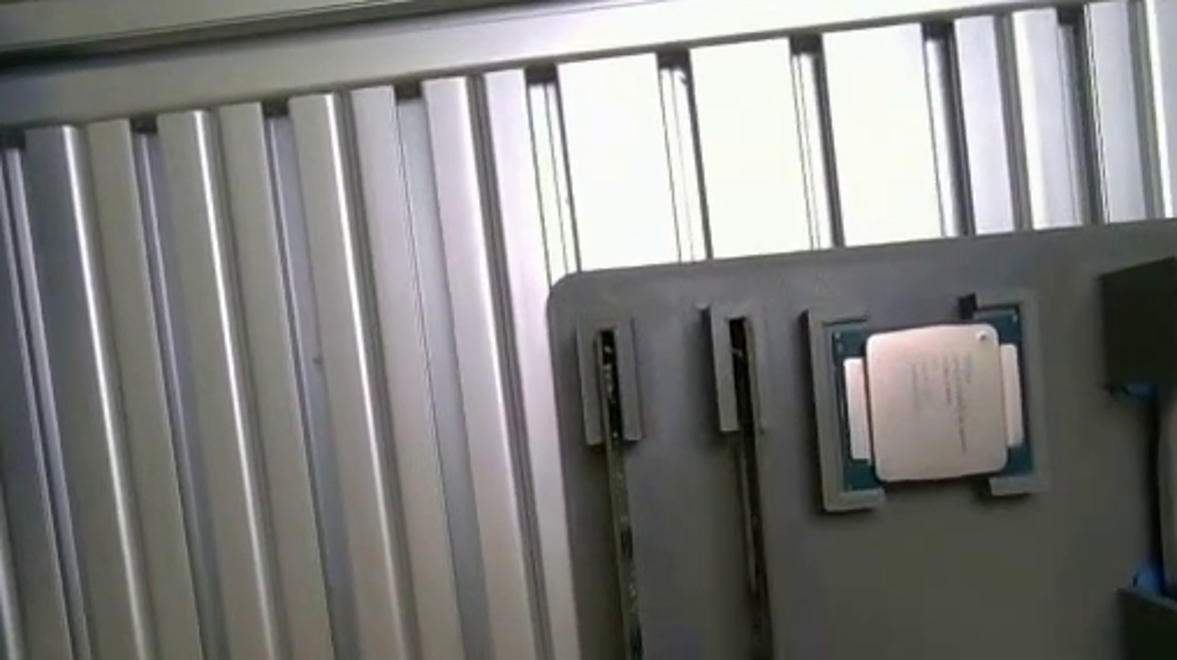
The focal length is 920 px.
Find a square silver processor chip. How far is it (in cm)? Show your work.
Location: (934, 380)
Edge pixels: (931, 328), (943, 478)
Size in the image = √((943 − 931)² + (478 − 328)²) = 150 px
Actual size ≈ 4.2 cm
Distance = focal length × actual size ÷ size in the image = 920 × 4.2 ÷ 150 = 25.8 cm
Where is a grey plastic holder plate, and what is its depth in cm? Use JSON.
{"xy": [939, 607], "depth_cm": 26.9}
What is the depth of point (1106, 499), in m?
0.268
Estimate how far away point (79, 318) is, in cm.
27.6
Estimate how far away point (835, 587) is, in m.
0.269
